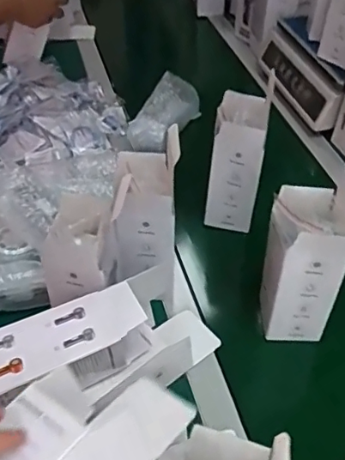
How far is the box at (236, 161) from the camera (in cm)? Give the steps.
Edges: (272, 69), (246, 233)
Actual span ≈ 24.5 cm
Apparent span = √((272 - 246)² + (233 - 69)²) = 166 px
Focal length ≈ 530 px
Depth = focal length · actual span / apparent span = 530 · 24.5 / 166 = 78.2 cm
